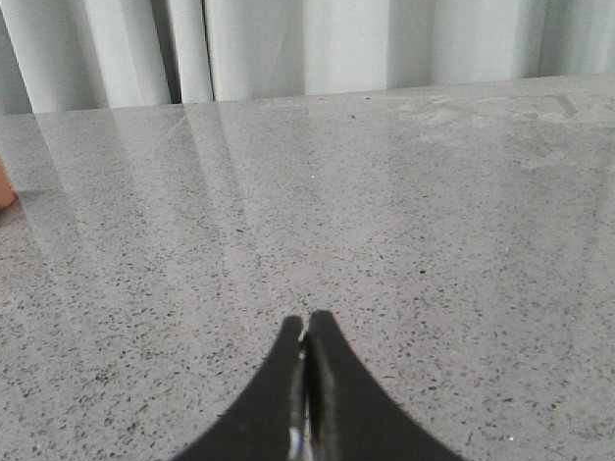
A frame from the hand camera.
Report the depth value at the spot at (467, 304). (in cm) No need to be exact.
24cm from the camera.
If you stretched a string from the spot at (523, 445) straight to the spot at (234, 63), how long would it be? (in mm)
562mm
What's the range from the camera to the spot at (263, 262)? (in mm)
It's about 291mm away.
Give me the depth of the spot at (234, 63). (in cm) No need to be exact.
The depth is 62cm.
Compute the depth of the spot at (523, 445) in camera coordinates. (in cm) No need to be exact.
Roughly 17cm.
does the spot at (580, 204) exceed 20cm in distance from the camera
Yes
